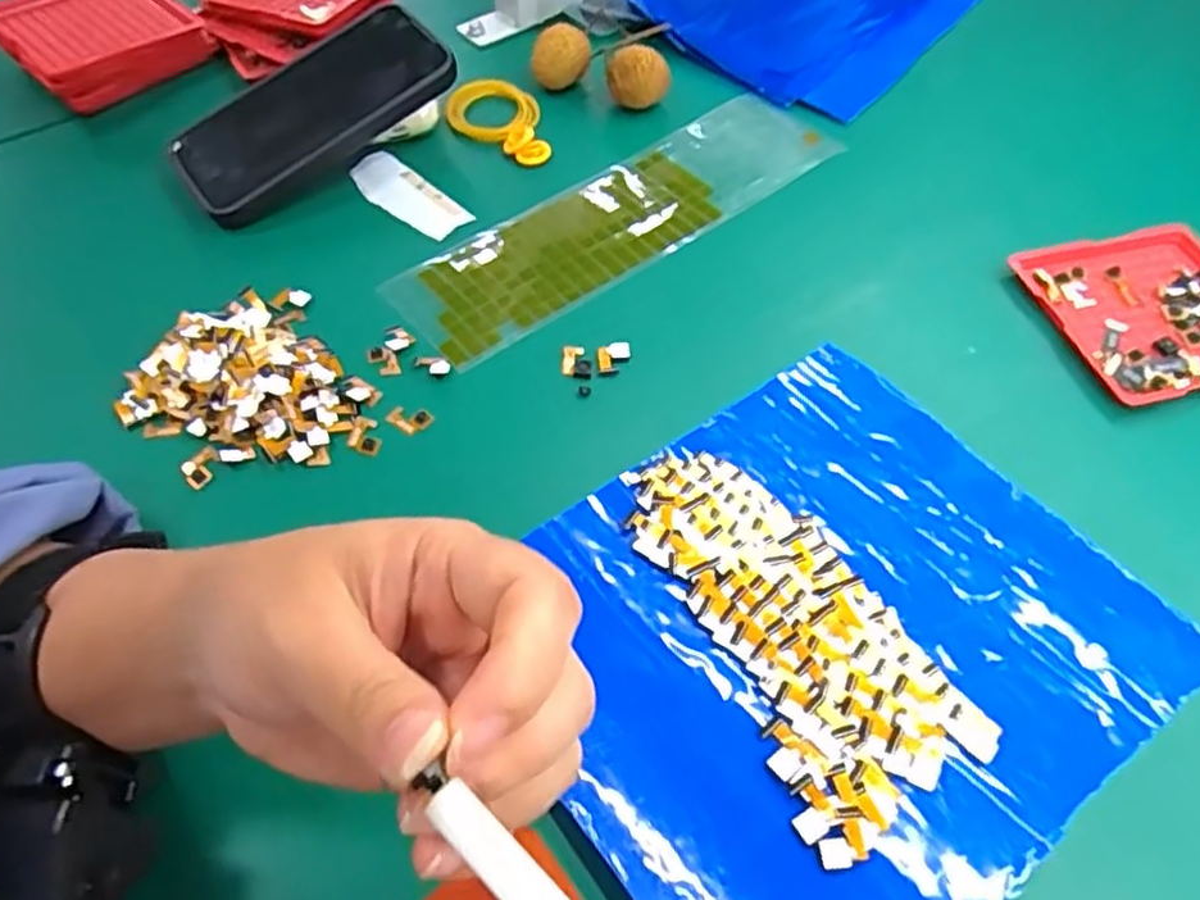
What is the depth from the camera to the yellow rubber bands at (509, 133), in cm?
49.6
